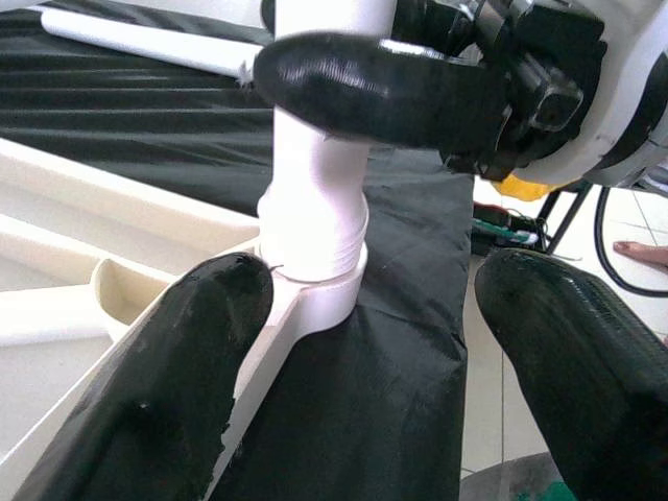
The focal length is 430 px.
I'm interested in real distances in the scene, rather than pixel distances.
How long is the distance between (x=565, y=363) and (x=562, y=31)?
0.274 ft

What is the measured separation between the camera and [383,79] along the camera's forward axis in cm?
7.8

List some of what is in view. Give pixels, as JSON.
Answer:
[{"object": "corner socket", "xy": [312, 286]}]

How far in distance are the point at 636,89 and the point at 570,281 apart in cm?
7.0

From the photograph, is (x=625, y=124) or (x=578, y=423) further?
(x=625, y=124)

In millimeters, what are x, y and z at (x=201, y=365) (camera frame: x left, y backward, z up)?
(21, -66, -18)

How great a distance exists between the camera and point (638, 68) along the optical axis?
0.352 ft

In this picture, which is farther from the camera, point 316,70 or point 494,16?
point 494,16

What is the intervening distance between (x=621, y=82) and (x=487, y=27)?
0.038 metres

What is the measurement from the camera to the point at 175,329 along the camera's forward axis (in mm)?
65

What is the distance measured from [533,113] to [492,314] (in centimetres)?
5.0

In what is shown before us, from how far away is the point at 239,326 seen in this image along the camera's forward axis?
8.6 cm

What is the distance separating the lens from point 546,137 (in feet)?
0.394

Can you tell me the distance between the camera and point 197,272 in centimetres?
8.3

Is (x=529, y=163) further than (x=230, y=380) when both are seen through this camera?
Yes

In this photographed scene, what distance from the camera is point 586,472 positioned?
0.066 m

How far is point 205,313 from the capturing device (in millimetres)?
72

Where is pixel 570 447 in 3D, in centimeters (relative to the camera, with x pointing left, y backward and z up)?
(-3.8, -6.9, -3.2)
